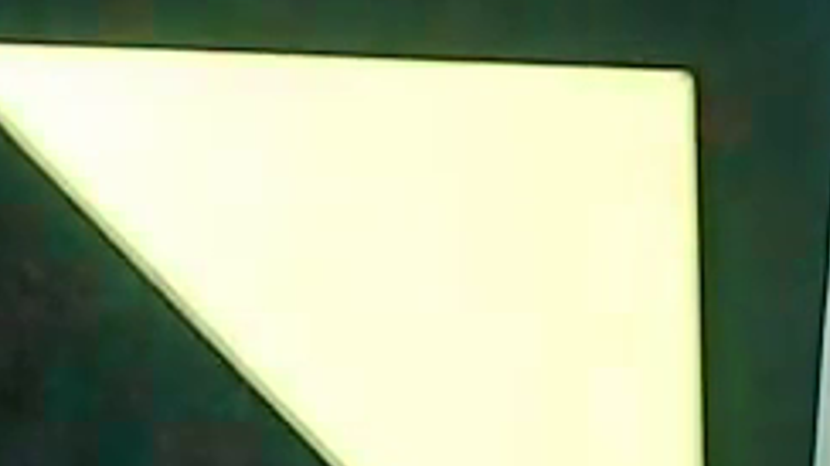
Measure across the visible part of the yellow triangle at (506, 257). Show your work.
Real size ≈ 4.9 cm
Edge pixels: (314, 445), (689, 79)
Apparent size = √((689 − 314)² + (445 − 79)²) = 524 px
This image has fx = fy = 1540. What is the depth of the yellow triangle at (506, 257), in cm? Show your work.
Distance = focal length × real size / apparent size = 1540 × 4.9 / 524 = 14.4 cm
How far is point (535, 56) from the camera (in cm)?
14.6
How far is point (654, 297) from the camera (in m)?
0.142
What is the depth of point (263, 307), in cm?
14.2
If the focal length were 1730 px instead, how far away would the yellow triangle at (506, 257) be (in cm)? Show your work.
Distance = focal length × real size / apparent size = 1730 × 4.9 / 524 = 16.2 cm
